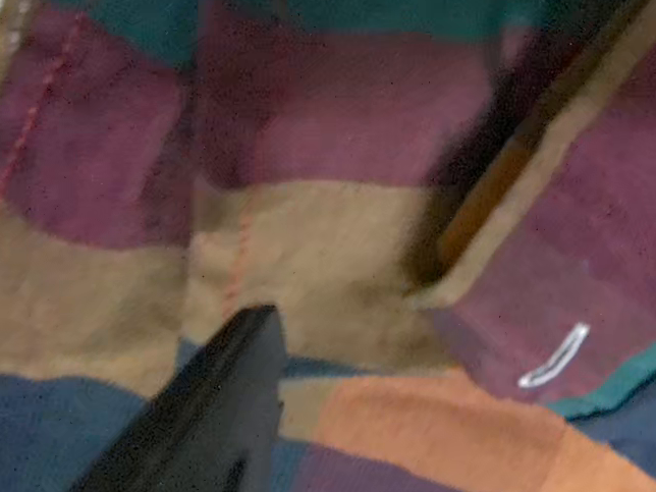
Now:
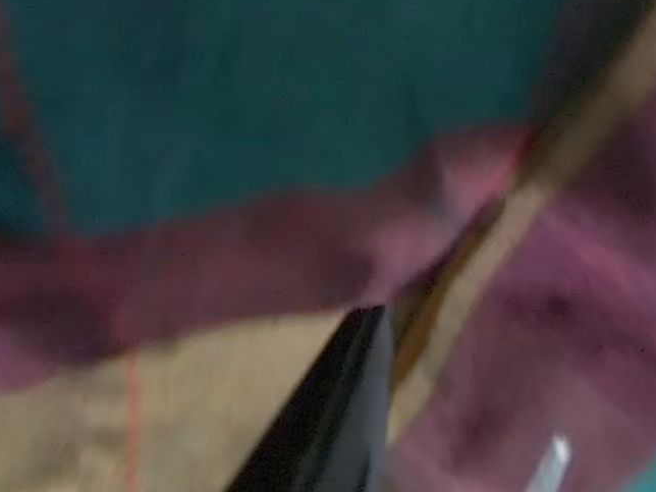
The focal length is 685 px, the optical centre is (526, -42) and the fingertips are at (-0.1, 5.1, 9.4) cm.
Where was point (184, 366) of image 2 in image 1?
[282, 219]
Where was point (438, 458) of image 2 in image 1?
[486, 319]
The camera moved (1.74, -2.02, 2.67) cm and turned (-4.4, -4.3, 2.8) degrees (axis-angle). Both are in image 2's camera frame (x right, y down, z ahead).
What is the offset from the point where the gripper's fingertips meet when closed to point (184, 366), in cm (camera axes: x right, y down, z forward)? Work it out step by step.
In image 1: (282, 219)
Lens distortion: small
With the camera's turn undone = (282, 219) rotated by (4.4, 4.3, -2.8) degrees = (355, 165)
Parallax in y = 165 - 366 = -201 px
Pixels from centre = 165 - (-42) = 207 px
Depth = (focal length * move down - pixels from centre * move ahead) / parallax = (685 * (-2.02) - 207 * 2.67) / (-201) = (-1383.7 - 552.69) / (-201) = -1936.39 / (-201) = 9.6 cm
Right of the camera: about -4.8 cm
Down from the camera: about 5.4 cm
From the fingertips = (right, down, depth) - fingertips = (-4.8, 5.4, 9.6) - (-0.1, 5.1, 9.4) = (-4.7, 0.3, 0.2) cm
Would closing now pinch that exact spot? maybe
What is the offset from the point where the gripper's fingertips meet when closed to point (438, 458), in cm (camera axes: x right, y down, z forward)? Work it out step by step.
In image 1: (486, 319)
Lens distortion: small
With the camera's turn undone = (486, 319) rotated by (4.4, 4.3, -2.8) degrees = (554, 254)
Parallax in y = 254 - 458 = -204 px
Pixels from centre = 254 - (-42) = 296 px
Depth = (focal length * move down - pixels from centre * move ahead) / parallax = (685 * (-2.02) - 296 * 2.67) / (-204) = (-1383.7 - 790.32) / (-204) = -2174.02 / (-204) = 10.7 cm
Right of the camera: about -1.4 cm
Down from the camera: about 7.4 cm
From the fingertips = (right, down, depth) - fingertips = (-1.4, 7.4, 10.7) - (-0.1, 5.1, 9.4) = (-1.3, 2.3, 1.3) cm
Would closing now pinch that exact spot? no
